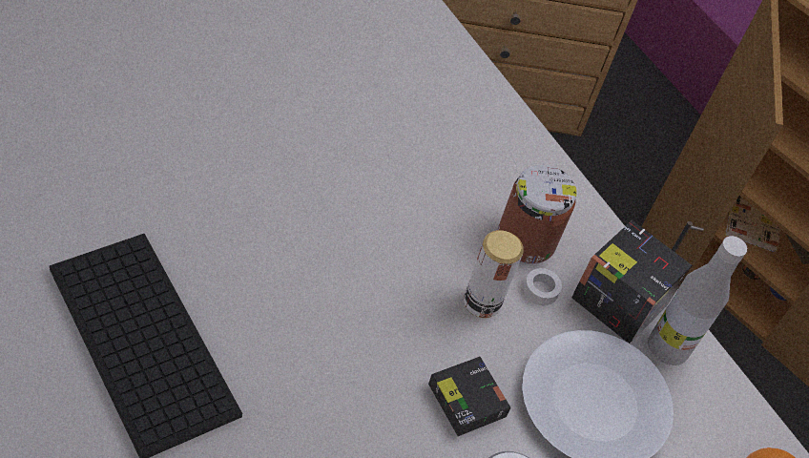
From where the picture was taken, the surface at (547, 385) is about 1.4 metres away.
The bottle seen at (695, 305) appears at a camera distance of 1.4 metres.
The z-distance from the camera to the box seen at (468, 396) is 1.3 metres.
The z-distance from the camera to the surface at (240, 270) is 1.4 metres.
The straight-line distance between the bottle seen at (695, 305) and the box seen at (468, 396) is 0.3 metres.
Relative to the camera, the surface at (588, 368) sits at a depth of 1.4 metres.
The z-distance from the camera to the surface at (601, 417) is 1.4 metres.
